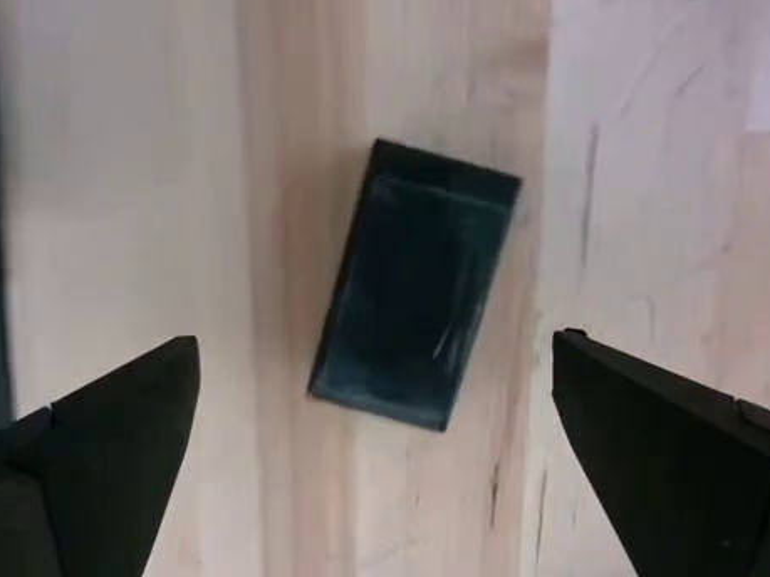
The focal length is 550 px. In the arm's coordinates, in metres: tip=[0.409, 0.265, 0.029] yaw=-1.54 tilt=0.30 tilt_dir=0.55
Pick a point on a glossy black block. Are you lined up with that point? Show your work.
Glossy black block: pixel (415, 284)
Going straight down, the gripper lands at: (393, 345)
Gap right in the picture ≈ 0.004 m
Gap up in the picture ≈ 0.014 m
Picture right, in the arm's axes = (cos(yaw), sin(yaw)) = (cos(-1.54), sin(-1.54)) = (0.031, -1.000)
Picture up, in the arm's axes = (-sin(yaw), cos(yaw)) = (1.000, 0.031)
Move = gap right × picture right + gap up × picture up = 0.004 × (0.031, -1.000) + 0.014 × (1.000, 0.031) = (0.014, -0.004) m
Goal = tip + move = (0.409, 0.265) + (0.014, -0.004) = (0.423, 0.261) m
Distance to move = √(0.014² + (-0.004)²) = 0.015 m
Lined up (within 0.02 m)? 0.015 < 0.02, so yes
